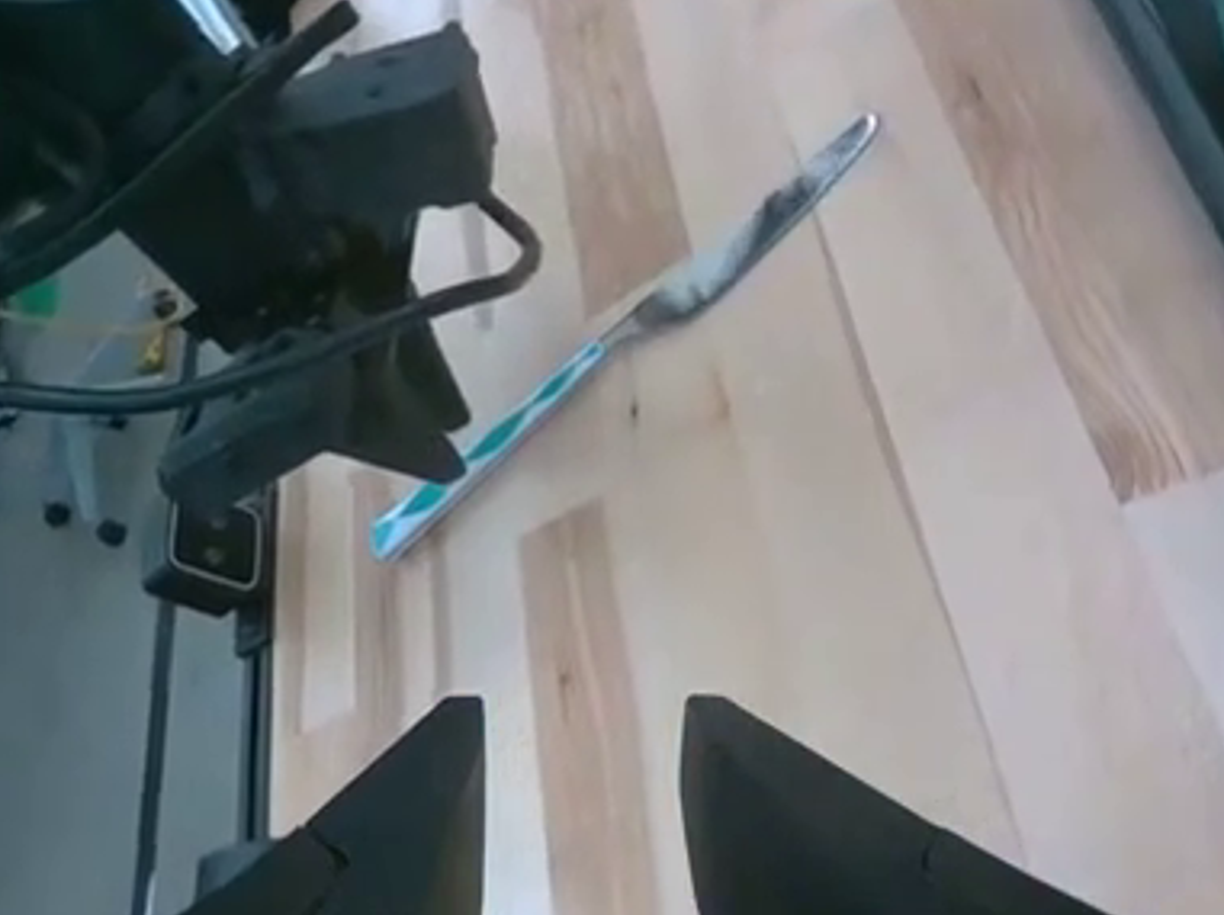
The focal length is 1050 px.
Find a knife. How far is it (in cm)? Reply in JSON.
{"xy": [711, 271], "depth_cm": 35.1}
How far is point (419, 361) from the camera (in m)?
0.36
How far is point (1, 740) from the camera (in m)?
2.64
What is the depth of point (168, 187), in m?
0.28
